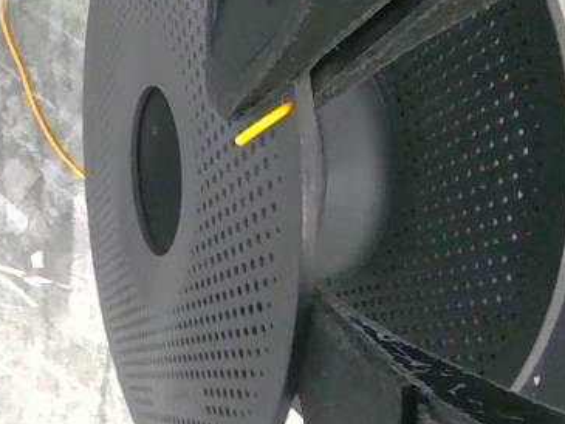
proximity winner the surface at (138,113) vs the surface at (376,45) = the surface at (376,45)
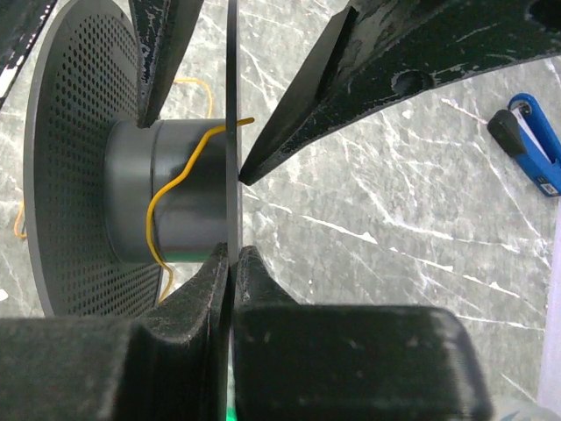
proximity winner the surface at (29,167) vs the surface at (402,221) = the surface at (29,167)
